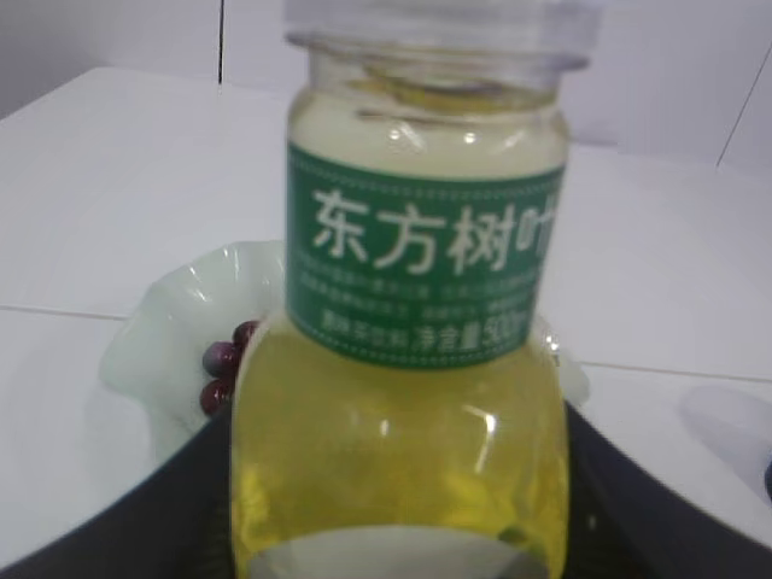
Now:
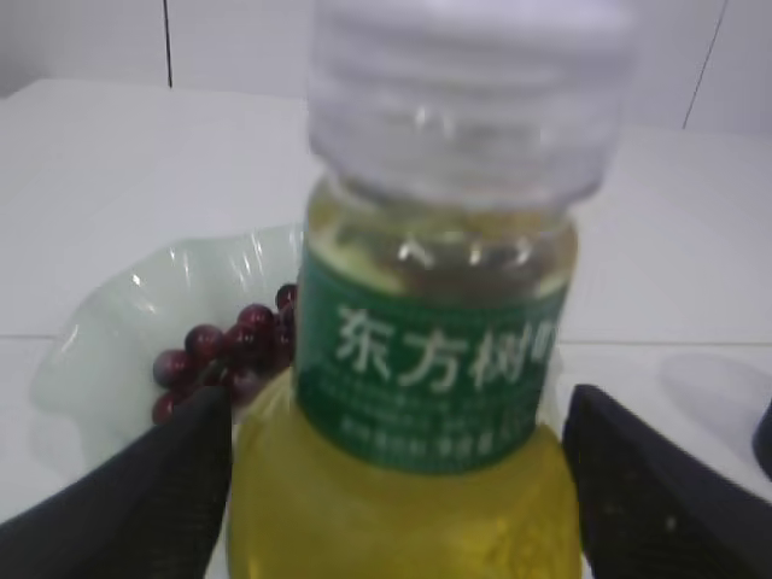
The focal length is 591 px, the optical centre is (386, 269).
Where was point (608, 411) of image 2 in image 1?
on the gripper
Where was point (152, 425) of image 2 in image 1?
[201, 410]
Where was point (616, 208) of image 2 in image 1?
[649, 233]
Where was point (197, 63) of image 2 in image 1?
[247, 61]
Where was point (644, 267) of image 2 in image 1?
[672, 295]
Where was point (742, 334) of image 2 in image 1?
[764, 370]
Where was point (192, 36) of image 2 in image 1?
[245, 35]
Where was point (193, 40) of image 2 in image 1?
[245, 39]
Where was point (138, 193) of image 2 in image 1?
[187, 186]
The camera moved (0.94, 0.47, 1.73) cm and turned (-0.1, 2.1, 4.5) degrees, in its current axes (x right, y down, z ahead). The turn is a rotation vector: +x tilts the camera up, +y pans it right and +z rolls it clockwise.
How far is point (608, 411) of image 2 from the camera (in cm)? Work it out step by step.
In image 1: it moves with the camera, so can't triangulate
Estimated depth ≈ 10.4 cm
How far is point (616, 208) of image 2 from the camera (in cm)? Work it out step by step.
In image 1: (649, 233)
Lens distortion: small
Without the rotation = (649, 233) rotated by (0.1, -2.1, -4.5) degrees = (620, 213)
Disparity in y = 213 − 208 = 5 px, too small to triangulate
Estimated depth ≈ 62.3 cm
